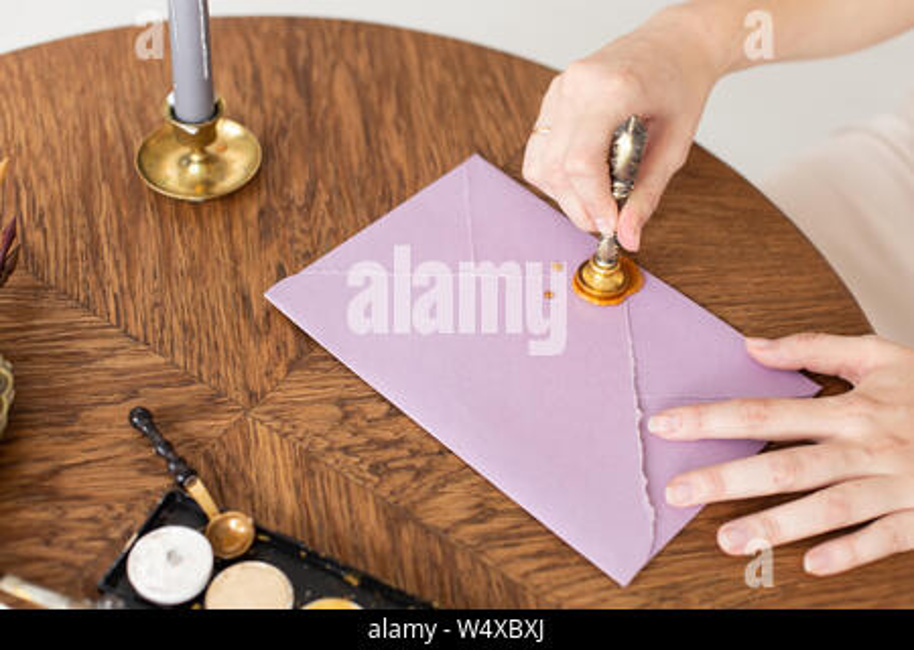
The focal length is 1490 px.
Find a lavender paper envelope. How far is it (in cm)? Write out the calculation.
Location: (527, 393)
Opposite edges: (348, 242), (701, 466)
Apparent size = sqrt((701 - 348)^2 + (466 - 242)^2) = 418 px
Physical size: about 18.5 cm
Distance = focal length * physical size / apparent size = 1490 * 18.5 / 418 = 65.9 cm
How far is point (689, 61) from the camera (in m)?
0.723
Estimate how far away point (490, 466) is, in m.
0.631
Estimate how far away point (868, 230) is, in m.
0.832
